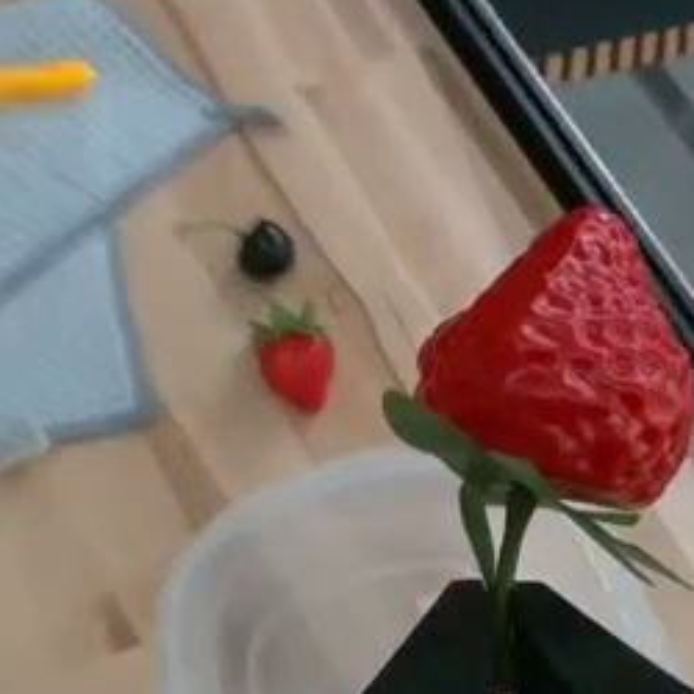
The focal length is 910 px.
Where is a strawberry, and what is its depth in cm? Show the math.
Position in the image: (292, 348)
Opposite edges: (294, 312), (294, 406)
Apparent size = 406 - 312 = 94 px
Real size ≈ 3.9 cm
Distance = focal length · real size / apparent size = 910 · 3.9 / 94 = 37.8 cm
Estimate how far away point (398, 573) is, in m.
0.359
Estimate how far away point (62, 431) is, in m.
0.352
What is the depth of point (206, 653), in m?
0.329
